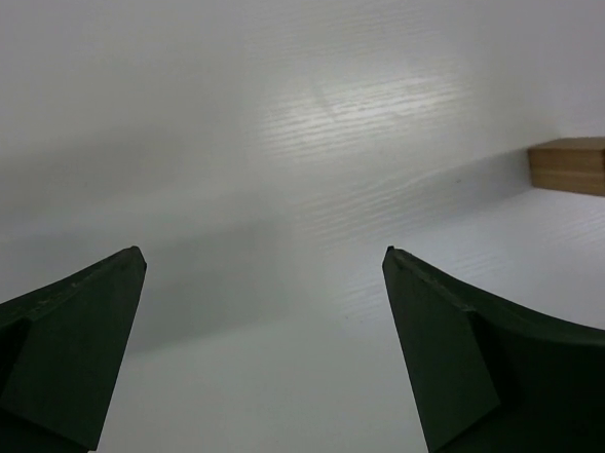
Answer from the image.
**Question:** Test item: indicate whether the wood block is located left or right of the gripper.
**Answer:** right

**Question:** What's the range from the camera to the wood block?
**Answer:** 253 mm

